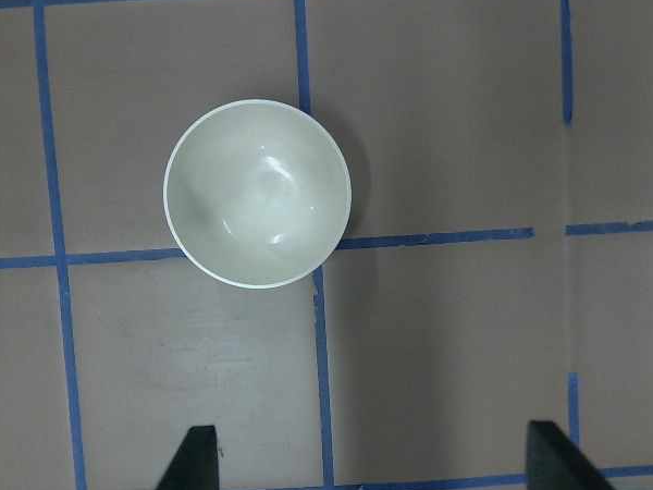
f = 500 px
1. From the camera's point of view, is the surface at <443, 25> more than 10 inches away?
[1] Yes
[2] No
1
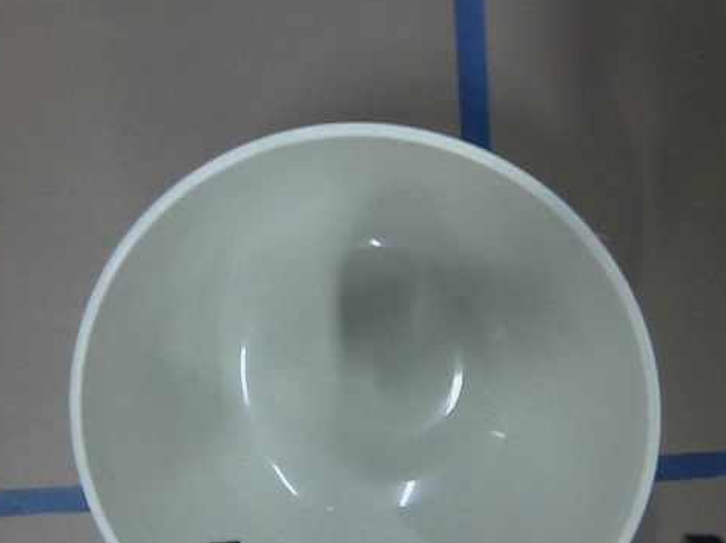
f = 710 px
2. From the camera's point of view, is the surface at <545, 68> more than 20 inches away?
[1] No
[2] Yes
1
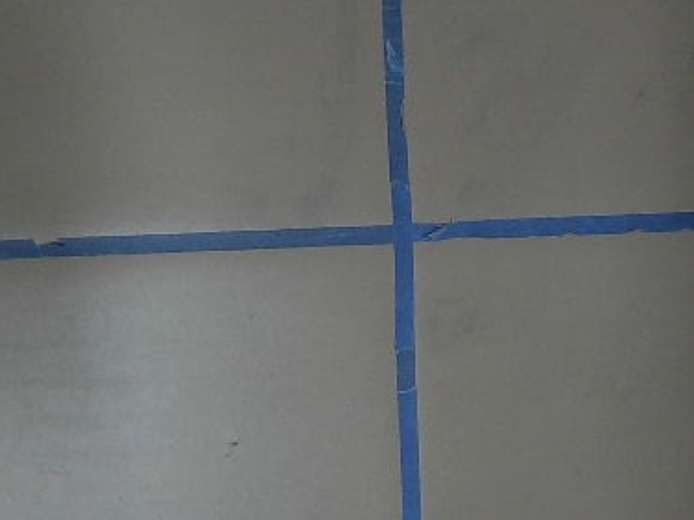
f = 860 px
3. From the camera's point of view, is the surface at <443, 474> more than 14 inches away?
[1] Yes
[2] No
1
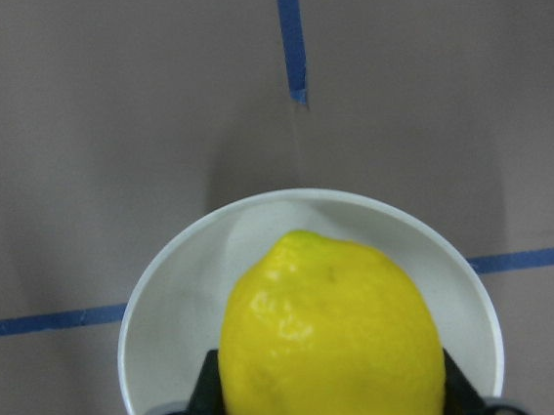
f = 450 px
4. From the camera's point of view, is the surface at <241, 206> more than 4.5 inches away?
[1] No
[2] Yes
2
